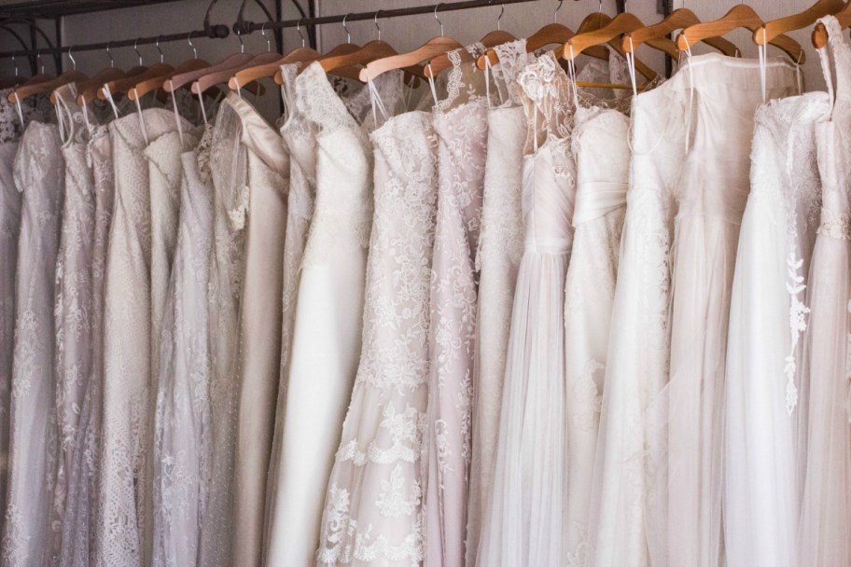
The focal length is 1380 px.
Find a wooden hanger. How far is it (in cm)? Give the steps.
Pixel: (733, 23)
Endpoints: (680, 32), (800, 44)
Size in the image = √((800 - 680)² + (44 - 32)²) = 121 px
Real size ≈ 30.0 cm
Depth = focal length · real size / size in the image = 1380 · 30.0 / 121 = 342.1 cm
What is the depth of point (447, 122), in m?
3.623
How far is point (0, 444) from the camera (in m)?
4.504
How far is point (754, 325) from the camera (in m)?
3.210
